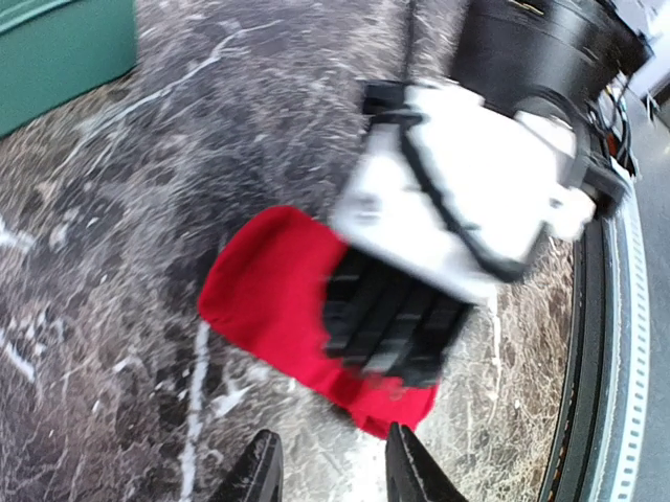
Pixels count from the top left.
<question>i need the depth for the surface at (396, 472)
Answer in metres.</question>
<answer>0.076 m</answer>
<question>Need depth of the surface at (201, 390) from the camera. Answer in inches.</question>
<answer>6.1 in</answer>
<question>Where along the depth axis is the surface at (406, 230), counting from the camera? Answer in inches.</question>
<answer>2.8 in</answer>
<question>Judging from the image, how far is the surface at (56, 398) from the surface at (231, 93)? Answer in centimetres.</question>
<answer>21.8 cm</answer>
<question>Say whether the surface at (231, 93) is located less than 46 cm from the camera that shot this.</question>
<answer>yep</answer>
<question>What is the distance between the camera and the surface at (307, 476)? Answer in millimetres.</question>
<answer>150 mm</answer>
